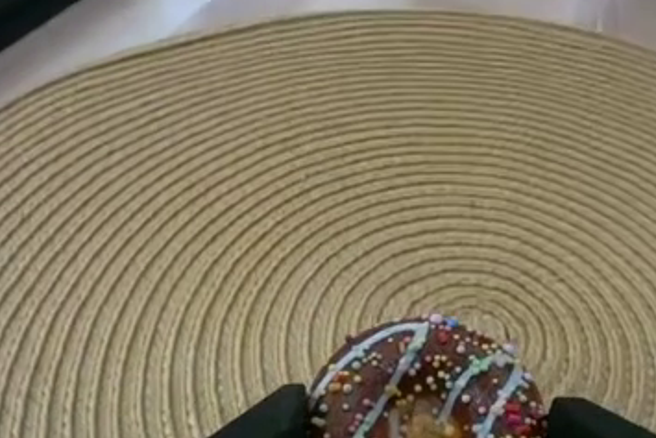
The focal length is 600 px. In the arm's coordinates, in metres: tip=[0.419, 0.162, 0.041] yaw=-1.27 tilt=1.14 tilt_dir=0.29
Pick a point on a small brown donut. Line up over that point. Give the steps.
Small brown donut: at (427, 437)
Where the gripper would land: (433, 414)
Error right in the picture ≈ -0.001 m
Error up in the picture ≈ -0.006 m
Picture right, in the arm's axes = (cos(yaw), sin(yaw)) = (cos(-1.27), sin(-1.27)) = (0.296, -0.955)
Picture up, in the arm's axes = (-sin(yaw), cos(yaw)) = (0.955, 0.296)
Move = error right · picture right + error up · picture up = -0.001 · (0.296, -0.955) + (-0.006) · (0.955, 0.296) = (-0.006, -0.001) m
New position = tip + move = (0.419, 0.162) + (-0.006, -0.001) = (0.413, 0.161) m
Distance to move = √((-0.006)² + (-0.001)²) = 0.006 m
Already lined up (within 0.02 m)? 0.006 < 0.02, so yes
